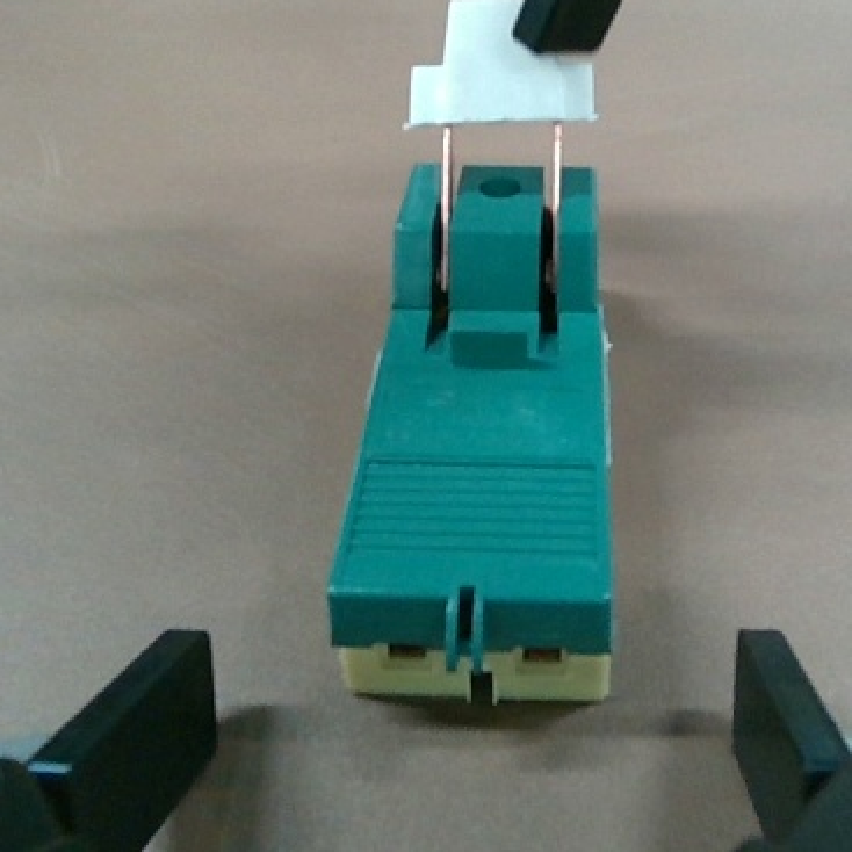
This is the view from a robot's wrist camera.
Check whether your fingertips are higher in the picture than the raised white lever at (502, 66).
no
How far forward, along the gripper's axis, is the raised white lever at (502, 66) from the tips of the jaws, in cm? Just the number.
3.6
